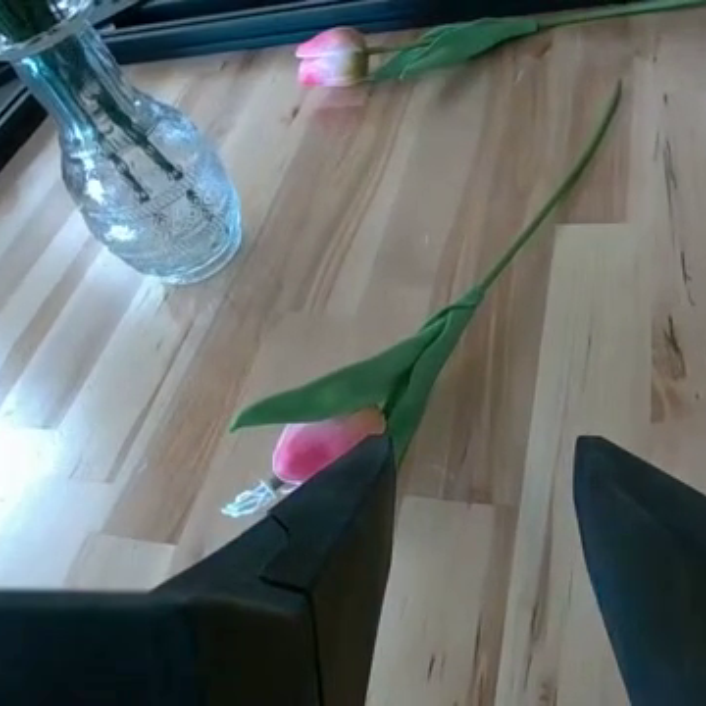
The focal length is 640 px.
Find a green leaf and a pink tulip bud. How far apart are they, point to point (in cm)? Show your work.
Green leaf: pixel (453, 42), depth ≈ 40.2 cm
Pink tulip bud: pixel (318, 442), depth ≈ 22.9 cm
Difference in the image plane ≈ 23.7 cm
Depth difference = 40.2 - 22.9 = 17.3 cm
Total distance = √(difference in the image plane² + depth difference²) = √(23.7² + 17.3²) = 29.3 cm
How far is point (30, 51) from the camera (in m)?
0.249
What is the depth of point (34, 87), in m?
0.265
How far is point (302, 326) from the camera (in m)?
0.305
